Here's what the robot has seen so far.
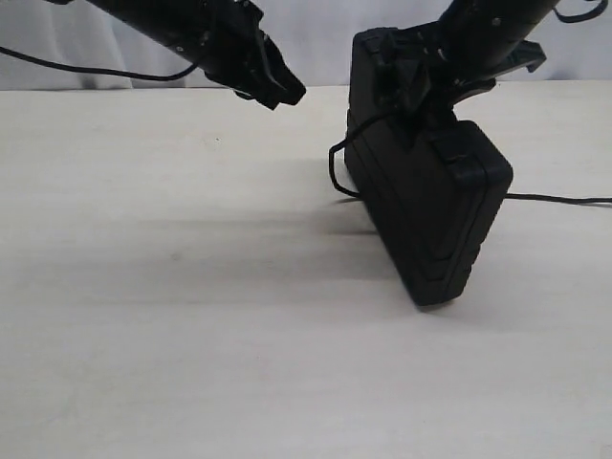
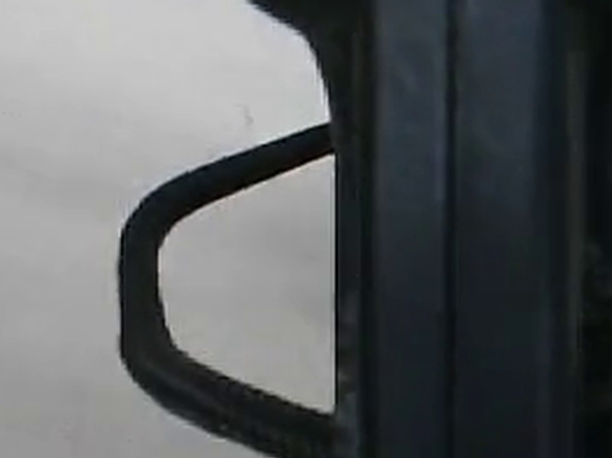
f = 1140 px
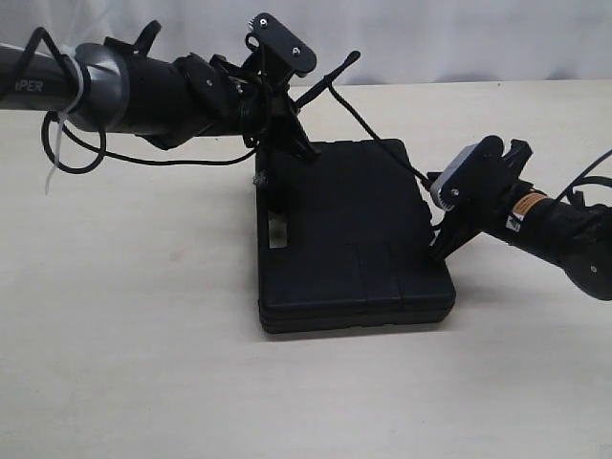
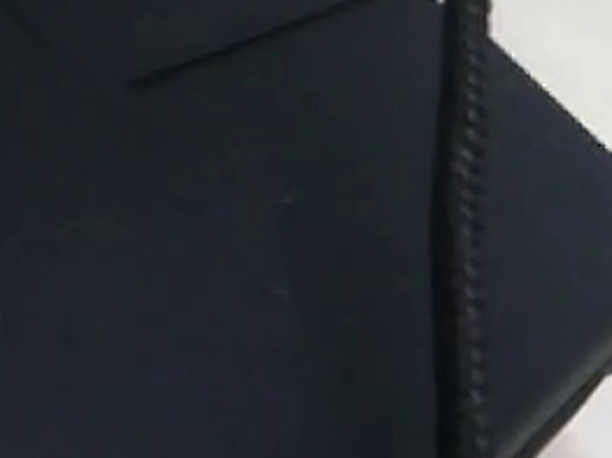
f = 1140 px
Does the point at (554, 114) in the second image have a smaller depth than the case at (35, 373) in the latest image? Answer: yes
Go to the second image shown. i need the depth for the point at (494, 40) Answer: 101 mm
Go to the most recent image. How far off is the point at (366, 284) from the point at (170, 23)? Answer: 49 mm
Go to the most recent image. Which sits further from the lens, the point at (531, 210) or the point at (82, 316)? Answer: the point at (531, 210)
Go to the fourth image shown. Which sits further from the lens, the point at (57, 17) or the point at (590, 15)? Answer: the point at (590, 15)
